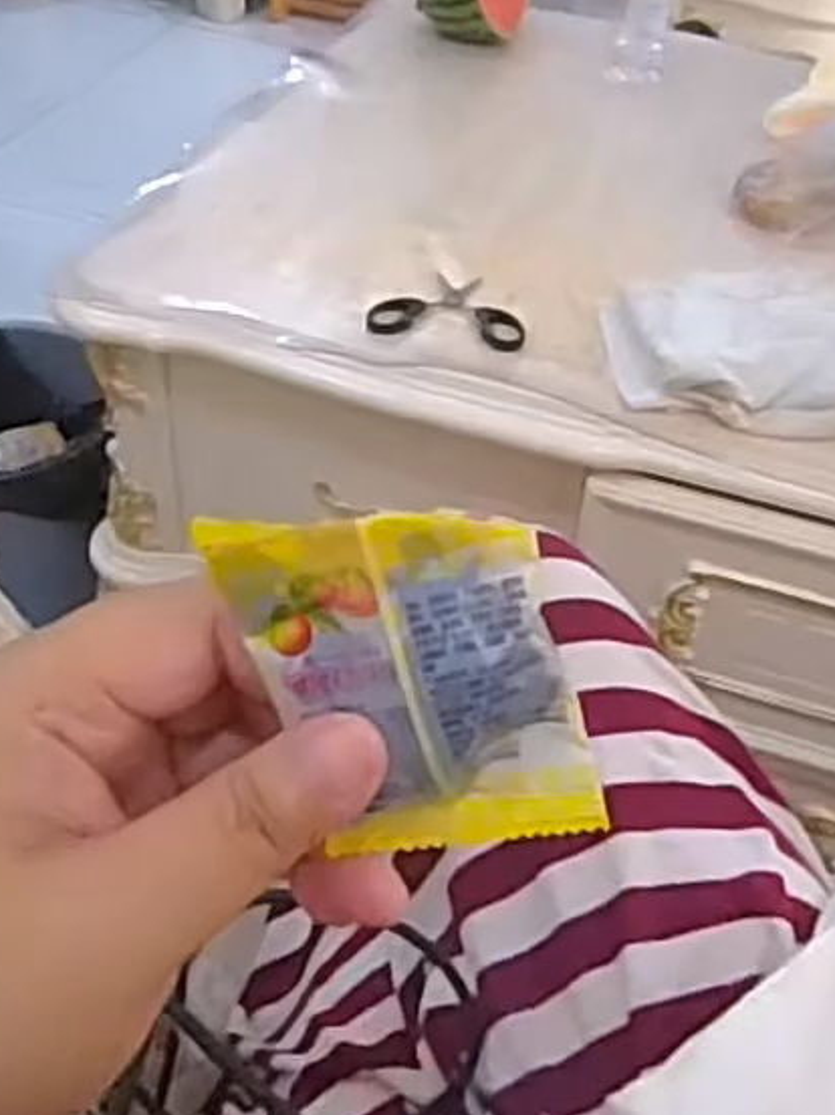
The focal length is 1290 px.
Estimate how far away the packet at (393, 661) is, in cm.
23.2
